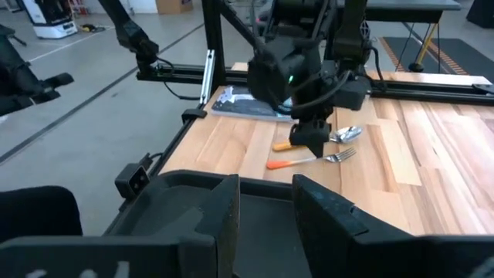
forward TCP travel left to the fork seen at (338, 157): 35 centimetres.
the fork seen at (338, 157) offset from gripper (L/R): Right 17 centimetres.
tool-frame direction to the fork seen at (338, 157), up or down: Down.
